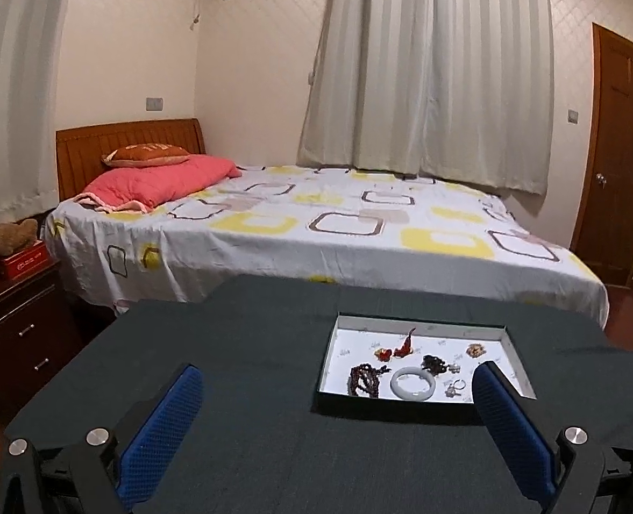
The surface at 446,94 appears at a camera distance of 69 in.
In camera coordinates, the surface at 123,228 has a depth of 39 in.
The surface at 464,456 sits 13 in from the camera.
The depth of the surface at 242,482 is 12 in.
The estimated distance from the surface at 464,456 to the surface at 242,482 is 11 in.
